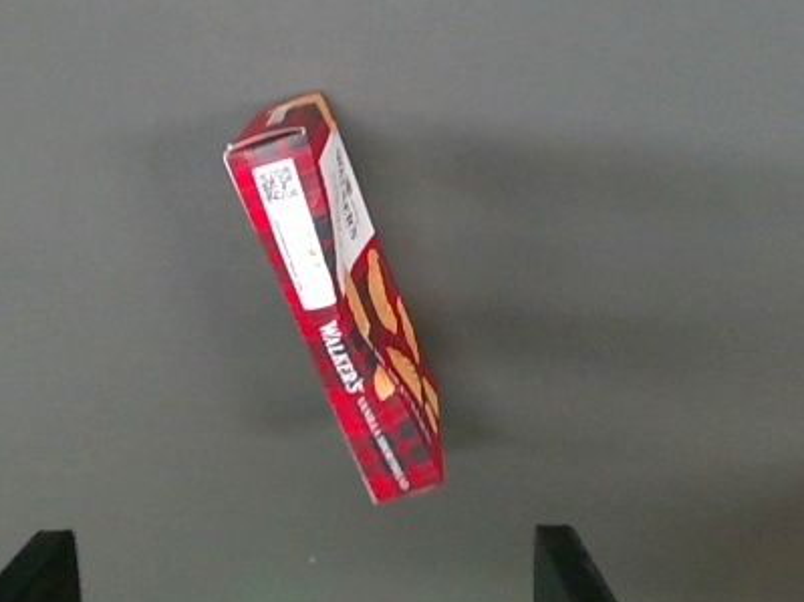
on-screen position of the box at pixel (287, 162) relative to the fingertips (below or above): above
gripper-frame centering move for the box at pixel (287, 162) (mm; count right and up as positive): [-20, 74]
